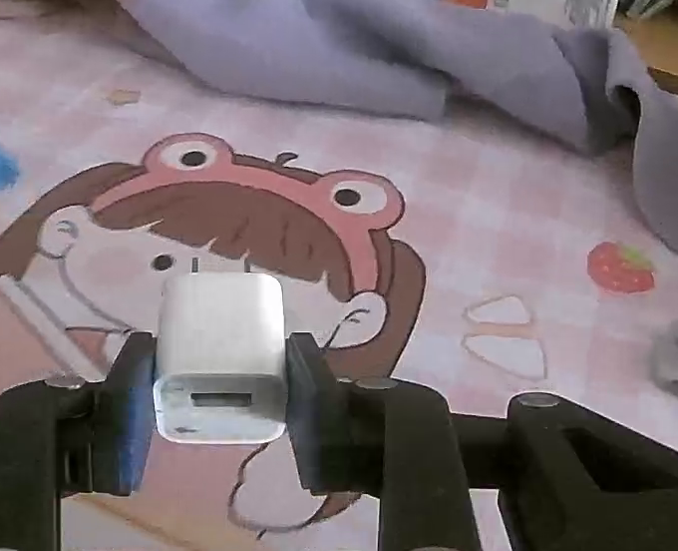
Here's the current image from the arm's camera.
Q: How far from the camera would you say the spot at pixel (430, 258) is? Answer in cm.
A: 35.3 centimeters
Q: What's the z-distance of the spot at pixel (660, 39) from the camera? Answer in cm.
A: 47.8 centimeters
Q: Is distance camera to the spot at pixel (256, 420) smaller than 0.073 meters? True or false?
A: false
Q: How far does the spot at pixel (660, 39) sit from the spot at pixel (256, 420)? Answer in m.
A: 0.463 meters
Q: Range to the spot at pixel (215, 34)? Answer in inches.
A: 16.4 inches
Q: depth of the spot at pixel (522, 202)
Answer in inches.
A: 15.4 inches
